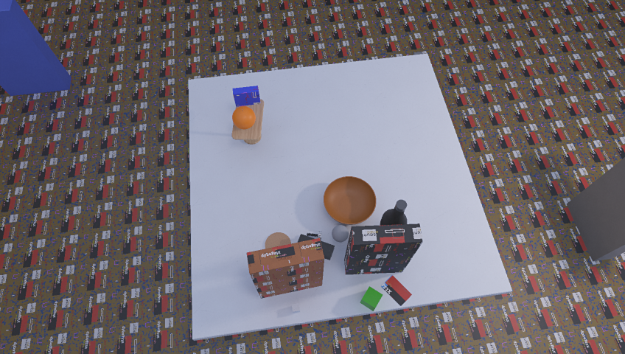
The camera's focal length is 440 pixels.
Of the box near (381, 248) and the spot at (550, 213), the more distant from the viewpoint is the spot at (550, 213).
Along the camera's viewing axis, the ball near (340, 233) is one hundred forty-two centimetres out.
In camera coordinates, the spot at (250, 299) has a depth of one hundred thirty-seven centimetres.
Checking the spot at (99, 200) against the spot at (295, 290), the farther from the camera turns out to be the spot at (99, 200).
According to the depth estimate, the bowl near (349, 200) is one hundred fifty-three centimetres from the camera.
